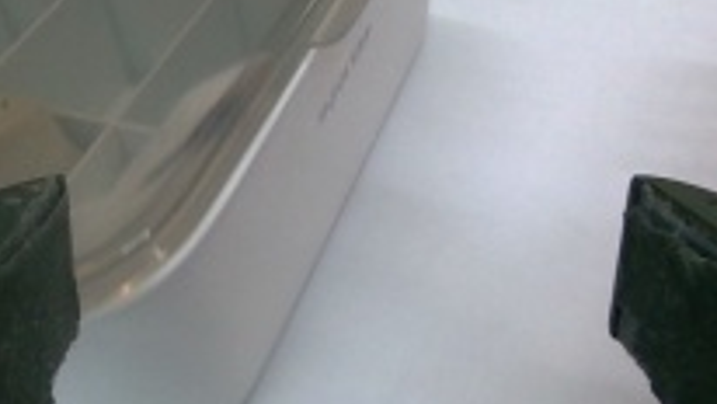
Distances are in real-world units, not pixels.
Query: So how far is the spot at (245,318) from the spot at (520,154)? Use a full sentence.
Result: In the real scene, the spot at (245,318) and the spot at (520,154) are separated by 12.2 centimetres, point to point.
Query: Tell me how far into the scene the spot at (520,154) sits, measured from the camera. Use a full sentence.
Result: The estimated depth of the spot at (520,154) from the camera is 26.9 centimetres.
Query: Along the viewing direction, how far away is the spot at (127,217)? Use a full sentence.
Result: From the lens, the spot at (127,217) is about 16.1 centimetres away.
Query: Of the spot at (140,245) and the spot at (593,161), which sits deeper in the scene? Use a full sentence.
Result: Out of the spot at (140,245) and the spot at (593,161), the one further from the camera is the spot at (593,161).
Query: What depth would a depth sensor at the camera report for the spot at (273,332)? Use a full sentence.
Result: Along the camera's viewing axis, the spot at (273,332) is 22.0 centimetres out.
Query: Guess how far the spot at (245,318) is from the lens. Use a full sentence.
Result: The spot at (245,318) appears at a camera distance of 19.4 centimetres.
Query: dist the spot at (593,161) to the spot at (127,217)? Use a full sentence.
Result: Between the spot at (593,161) and the spot at (127,217), the distance is 16.5 centimetres.
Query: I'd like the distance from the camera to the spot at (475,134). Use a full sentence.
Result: The distance from the camera to the spot at (475,134) is 27.9 centimetres.
